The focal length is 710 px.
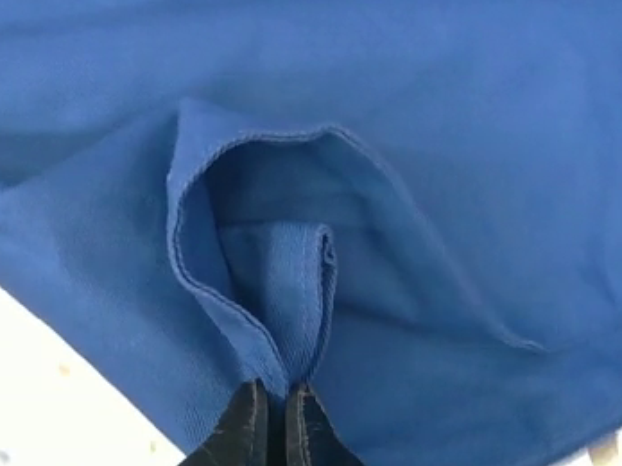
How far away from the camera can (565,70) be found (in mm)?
255

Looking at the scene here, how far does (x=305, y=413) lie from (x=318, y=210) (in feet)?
0.467

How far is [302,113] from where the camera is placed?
264 mm

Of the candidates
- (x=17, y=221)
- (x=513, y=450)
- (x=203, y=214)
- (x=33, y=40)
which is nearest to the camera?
(x=203, y=214)

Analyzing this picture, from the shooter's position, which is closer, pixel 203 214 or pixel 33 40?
pixel 203 214

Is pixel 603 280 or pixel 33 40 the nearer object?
pixel 603 280

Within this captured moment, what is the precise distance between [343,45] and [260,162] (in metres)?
0.052

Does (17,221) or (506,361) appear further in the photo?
(506,361)

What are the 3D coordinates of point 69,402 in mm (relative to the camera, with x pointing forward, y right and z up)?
(306, -109, -76)

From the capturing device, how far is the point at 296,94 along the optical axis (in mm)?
264

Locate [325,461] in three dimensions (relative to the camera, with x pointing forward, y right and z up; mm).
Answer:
(96, 2, -32)

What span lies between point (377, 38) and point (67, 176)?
0.119 metres

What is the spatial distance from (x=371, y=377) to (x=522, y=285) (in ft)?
0.209

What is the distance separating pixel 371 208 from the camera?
0.256 meters

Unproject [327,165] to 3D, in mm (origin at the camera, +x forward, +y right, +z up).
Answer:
(254, 6, 23)

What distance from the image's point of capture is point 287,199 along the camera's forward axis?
0.254 m

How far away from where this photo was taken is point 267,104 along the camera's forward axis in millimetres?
266

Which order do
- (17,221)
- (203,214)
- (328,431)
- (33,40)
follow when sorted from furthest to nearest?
1. (33,40)
2. (17,221)
3. (203,214)
4. (328,431)

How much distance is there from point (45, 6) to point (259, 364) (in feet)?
0.660

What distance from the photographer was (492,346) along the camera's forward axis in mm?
260

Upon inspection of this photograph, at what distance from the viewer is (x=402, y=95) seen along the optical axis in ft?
0.859

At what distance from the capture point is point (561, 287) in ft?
0.844

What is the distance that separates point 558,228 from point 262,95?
117 mm
